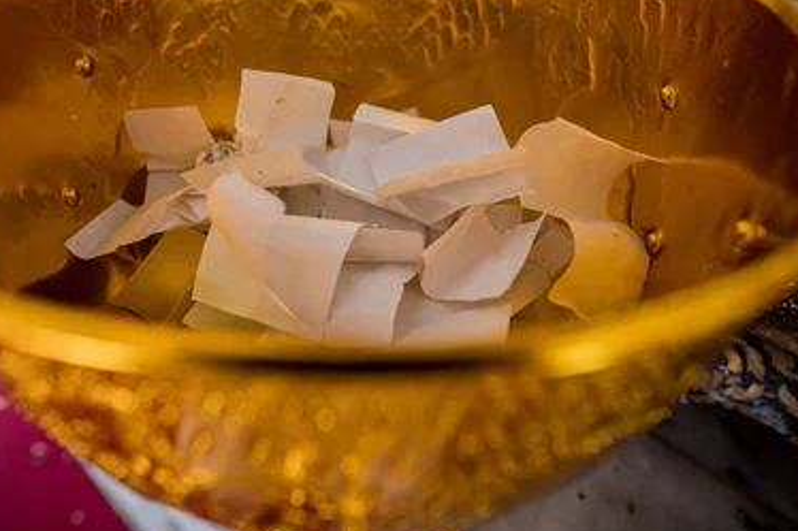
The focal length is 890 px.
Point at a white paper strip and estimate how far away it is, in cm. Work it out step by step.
Location: (269, 259)
Endpoints: (208, 197), (329, 310)
Size in pixels = √((329 - 208)² + (310 - 197)²) = 166 px
True size ≈ 5.7 cm
Distance = focal length · true size / size in pixels = 890 · 5.7 / 166 = 30.6 cm
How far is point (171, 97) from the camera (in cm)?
41.0
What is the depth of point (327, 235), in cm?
31.2
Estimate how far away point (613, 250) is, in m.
0.33
